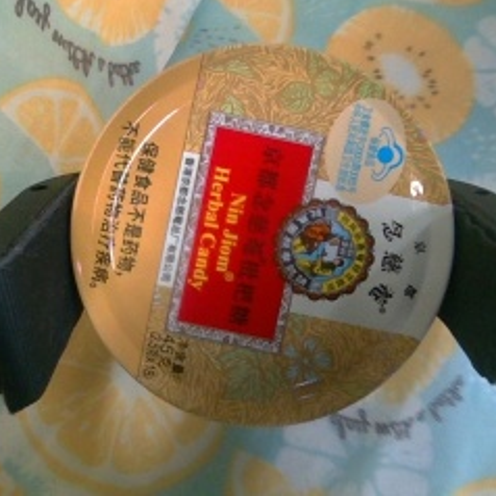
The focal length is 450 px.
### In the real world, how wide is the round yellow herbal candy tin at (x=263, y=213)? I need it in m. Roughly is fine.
0.06

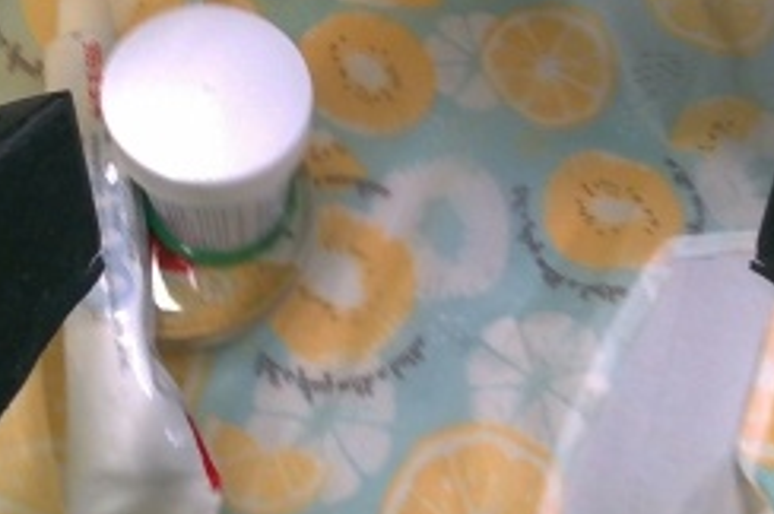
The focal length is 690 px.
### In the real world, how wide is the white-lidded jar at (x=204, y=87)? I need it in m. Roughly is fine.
0.04

